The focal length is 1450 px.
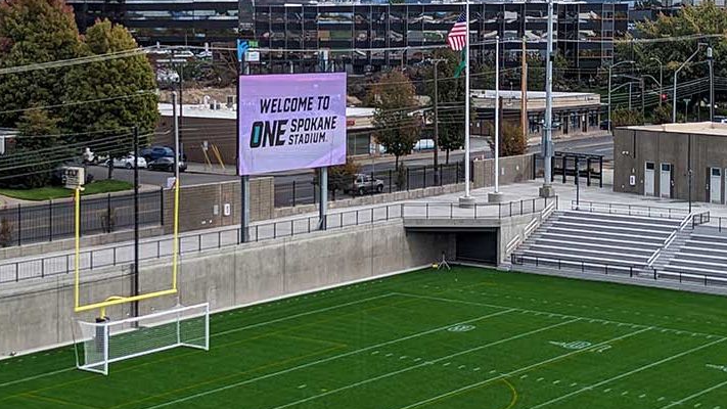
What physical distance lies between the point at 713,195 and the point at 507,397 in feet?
102

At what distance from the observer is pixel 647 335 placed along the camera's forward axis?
138ft

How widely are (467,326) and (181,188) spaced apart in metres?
12.9

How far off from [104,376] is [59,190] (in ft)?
113

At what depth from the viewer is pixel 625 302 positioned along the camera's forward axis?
47.3m

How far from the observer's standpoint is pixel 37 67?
243 ft

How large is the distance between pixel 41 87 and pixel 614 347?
42383 millimetres

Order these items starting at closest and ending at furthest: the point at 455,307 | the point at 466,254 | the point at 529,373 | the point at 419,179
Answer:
the point at 529,373, the point at 455,307, the point at 466,254, the point at 419,179

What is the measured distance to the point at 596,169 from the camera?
77480 millimetres

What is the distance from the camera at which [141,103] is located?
7410cm

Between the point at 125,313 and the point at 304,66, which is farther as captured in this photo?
the point at 304,66

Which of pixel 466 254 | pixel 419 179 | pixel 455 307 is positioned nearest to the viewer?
pixel 455 307

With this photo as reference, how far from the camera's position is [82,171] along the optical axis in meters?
38.8

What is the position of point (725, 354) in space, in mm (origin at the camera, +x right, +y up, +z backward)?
(9775, -4046, -39482)

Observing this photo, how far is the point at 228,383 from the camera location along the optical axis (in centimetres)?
3550

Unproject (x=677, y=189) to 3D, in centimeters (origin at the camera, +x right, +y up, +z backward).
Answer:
(1385, 66, -6439)

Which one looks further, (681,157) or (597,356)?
(681,157)

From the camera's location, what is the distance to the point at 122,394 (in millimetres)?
34379

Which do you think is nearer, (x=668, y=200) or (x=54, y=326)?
(x=54, y=326)

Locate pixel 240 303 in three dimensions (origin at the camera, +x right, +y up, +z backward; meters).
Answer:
(-3.99, -3.21, -47.16)

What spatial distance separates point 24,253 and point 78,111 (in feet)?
90.2

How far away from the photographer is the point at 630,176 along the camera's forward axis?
2622 inches

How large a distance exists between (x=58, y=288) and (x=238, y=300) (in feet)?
25.9
